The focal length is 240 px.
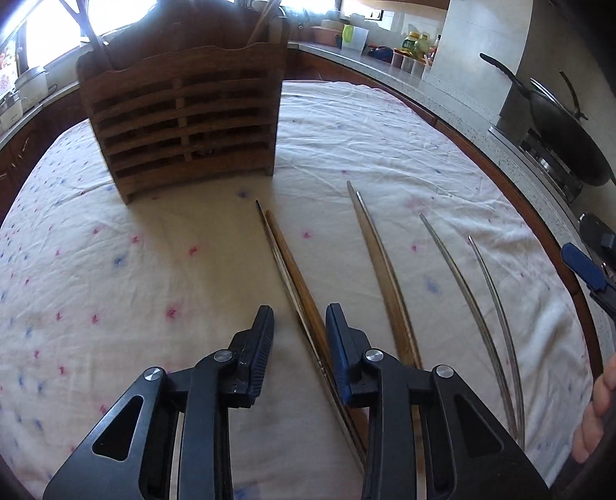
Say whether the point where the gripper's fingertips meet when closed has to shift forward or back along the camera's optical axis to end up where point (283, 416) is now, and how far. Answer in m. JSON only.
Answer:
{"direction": "back", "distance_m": 0.034}

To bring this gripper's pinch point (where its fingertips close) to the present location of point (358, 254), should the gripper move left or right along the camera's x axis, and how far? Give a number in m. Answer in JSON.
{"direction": "right", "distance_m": 0.044}

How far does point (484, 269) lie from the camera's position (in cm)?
17.1

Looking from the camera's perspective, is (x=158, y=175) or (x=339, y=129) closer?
(x=158, y=175)

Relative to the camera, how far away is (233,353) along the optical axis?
8.1cm

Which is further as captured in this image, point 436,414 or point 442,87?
point 442,87

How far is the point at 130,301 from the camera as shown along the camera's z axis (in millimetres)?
119

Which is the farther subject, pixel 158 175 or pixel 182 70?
pixel 158 175

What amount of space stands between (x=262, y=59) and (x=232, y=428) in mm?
218

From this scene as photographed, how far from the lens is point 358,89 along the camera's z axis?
44.0 cm

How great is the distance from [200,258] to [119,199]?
11.5cm

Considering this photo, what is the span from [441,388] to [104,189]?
28.7cm

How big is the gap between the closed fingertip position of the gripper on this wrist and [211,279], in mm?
55

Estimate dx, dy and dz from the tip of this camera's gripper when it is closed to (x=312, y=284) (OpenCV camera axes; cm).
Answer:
(1.0, -1.5, 1.4)

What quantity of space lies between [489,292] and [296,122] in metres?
0.297

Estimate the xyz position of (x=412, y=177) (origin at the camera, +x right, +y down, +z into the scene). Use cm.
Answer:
(13.2, -8.5, 23.7)

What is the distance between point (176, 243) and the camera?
5.86 inches

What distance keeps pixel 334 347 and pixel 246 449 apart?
2.73 inches

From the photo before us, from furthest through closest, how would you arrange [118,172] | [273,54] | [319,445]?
[118,172]
[273,54]
[319,445]

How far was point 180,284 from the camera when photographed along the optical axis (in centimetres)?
13.2

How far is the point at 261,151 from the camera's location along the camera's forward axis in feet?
0.604

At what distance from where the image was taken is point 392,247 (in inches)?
6.72

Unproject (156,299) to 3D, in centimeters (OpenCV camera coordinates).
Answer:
(-8.4, 2.8, 12.4)

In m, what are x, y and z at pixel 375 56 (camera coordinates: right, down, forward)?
(0.434, -1.073, 0.913)

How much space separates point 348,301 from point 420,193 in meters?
0.156

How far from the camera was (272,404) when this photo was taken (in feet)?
0.329

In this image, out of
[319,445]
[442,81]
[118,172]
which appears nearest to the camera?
[319,445]
